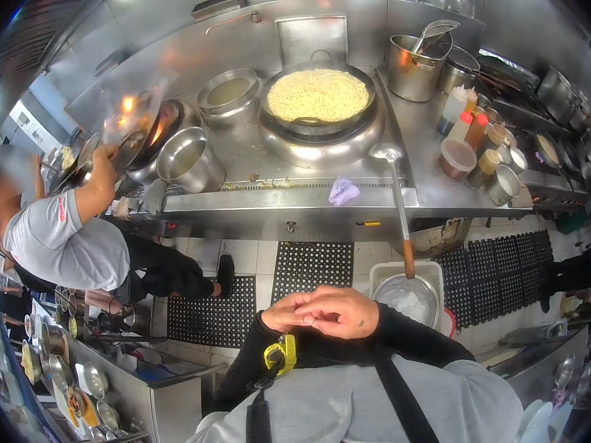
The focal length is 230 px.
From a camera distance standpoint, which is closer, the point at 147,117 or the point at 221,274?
the point at 147,117

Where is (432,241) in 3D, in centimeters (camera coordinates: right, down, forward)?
(63.8, 9.3, 91.9)

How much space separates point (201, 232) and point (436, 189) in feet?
5.00

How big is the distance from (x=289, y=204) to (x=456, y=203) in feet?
1.99

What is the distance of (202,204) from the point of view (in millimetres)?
847

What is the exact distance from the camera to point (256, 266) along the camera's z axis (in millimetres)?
1492

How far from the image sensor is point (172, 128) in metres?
0.96

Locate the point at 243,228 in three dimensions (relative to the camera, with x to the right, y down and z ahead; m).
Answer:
(-0.370, 0.047, 1.583)

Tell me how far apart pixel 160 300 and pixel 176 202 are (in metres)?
1.06

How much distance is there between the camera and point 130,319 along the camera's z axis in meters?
1.02

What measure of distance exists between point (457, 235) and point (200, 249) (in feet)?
5.51

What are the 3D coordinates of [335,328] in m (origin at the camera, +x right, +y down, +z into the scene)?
(0.062, 0.164, 0.319)

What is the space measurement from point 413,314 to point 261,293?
92.3 cm

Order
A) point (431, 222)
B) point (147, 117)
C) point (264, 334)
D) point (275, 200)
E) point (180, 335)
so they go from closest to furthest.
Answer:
point (264, 334) → point (275, 200) → point (147, 117) → point (431, 222) → point (180, 335)

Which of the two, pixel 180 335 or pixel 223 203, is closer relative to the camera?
pixel 223 203

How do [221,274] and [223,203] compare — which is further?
[221,274]

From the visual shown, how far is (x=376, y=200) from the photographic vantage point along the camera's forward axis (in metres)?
0.73

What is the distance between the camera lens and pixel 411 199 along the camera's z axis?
69.2 cm

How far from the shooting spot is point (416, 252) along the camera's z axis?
1.02 metres

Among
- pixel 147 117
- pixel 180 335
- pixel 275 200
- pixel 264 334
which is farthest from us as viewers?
pixel 180 335

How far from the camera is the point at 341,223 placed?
1.47 m

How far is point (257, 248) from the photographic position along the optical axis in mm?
1562

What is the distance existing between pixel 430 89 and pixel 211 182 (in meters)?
1.05
